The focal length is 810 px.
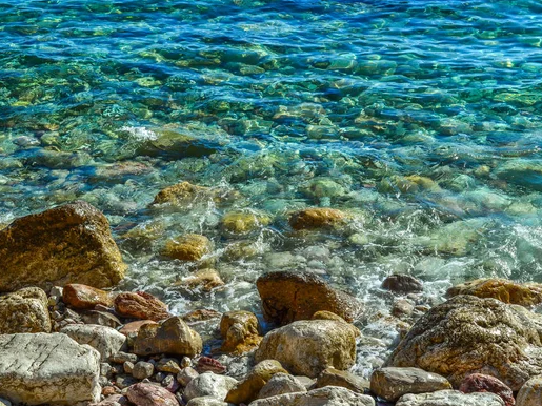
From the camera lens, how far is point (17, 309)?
24.8 ft

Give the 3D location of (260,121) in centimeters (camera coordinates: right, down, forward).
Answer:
(-18, -139, 1376)

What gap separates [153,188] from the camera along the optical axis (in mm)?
11578

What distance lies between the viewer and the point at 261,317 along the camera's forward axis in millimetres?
8511

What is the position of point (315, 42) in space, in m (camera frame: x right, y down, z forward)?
(0.95, -3.46, 17.46)

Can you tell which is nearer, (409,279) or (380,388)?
(380,388)

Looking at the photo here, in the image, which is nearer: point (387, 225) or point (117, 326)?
point (117, 326)

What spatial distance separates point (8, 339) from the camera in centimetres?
651

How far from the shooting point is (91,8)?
20.3 m

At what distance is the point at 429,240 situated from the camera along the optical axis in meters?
10.1

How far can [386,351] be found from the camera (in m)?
7.58

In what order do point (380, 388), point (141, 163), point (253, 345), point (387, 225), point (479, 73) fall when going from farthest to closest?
point (479, 73) → point (141, 163) → point (387, 225) → point (253, 345) → point (380, 388)

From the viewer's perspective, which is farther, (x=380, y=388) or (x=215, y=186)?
(x=215, y=186)

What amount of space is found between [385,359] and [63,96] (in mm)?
9653

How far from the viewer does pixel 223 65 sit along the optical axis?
1633 centimetres

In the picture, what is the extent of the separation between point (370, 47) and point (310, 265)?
8.71m

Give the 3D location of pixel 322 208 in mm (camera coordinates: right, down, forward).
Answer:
(671, 75, 10550)

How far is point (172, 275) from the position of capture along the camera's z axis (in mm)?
9333

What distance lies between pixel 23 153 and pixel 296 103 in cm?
475

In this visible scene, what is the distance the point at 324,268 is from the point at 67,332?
3.31 meters

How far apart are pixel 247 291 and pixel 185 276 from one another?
0.81 metres

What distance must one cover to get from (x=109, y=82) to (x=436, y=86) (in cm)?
618

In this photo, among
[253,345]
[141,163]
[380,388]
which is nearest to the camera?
[380,388]
